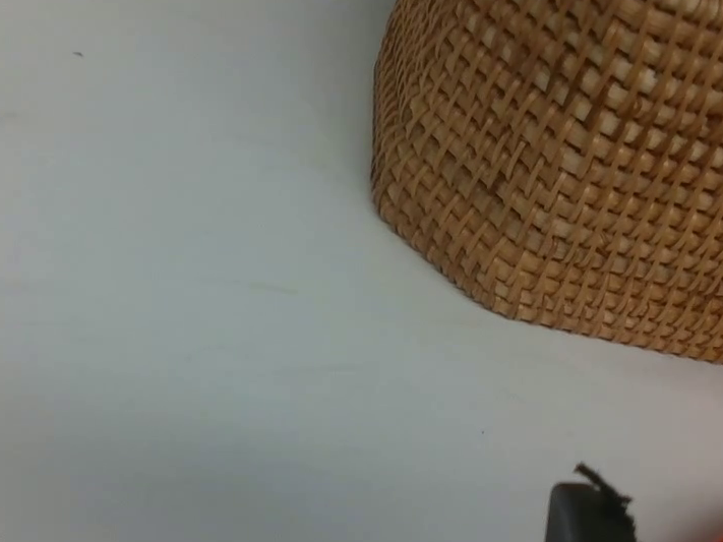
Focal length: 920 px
Find the distance between the basket at 645,141 and the camera. I need it in inches. Answer in a sentence. Answer: I'd say 10 inches.
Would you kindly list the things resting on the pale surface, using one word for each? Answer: Basket
How far is it from the basket at 645,141 over to pixel 123,22 in inches? Tell me briefly. Answer: Somewhere around 8 inches.
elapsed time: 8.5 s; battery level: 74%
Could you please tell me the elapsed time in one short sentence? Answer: The elapsed time is 8.5 s.
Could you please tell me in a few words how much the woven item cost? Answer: Can't tell from the photo.
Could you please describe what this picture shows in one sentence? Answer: A brown woven basket sits on a pale, lightly marked surface, with a dark object with a frayed-looking tip and a blurry reddish patch at the lower right.
